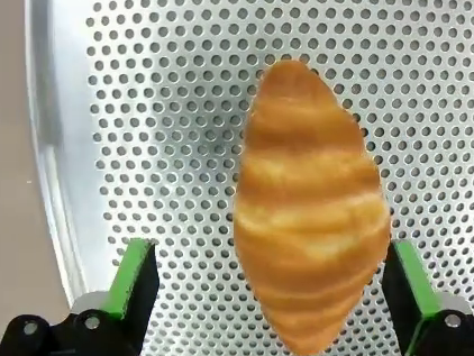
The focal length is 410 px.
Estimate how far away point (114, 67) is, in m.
0.183
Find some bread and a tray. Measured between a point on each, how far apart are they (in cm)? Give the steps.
Bread: at (310, 207), depth ≈ 15.2 cm
Tray: at (453, 30), depth ≈ 18.3 cm
Difference across the image ≈ 10.9 cm
Depth difference = 18.3 − 15.2 = 3.1 cm
Total distance = √(difference across the image² + depth difference²) = √(10.9² + 3.1²) = 11.3 cm
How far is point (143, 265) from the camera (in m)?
0.117
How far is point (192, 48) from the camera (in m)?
0.183
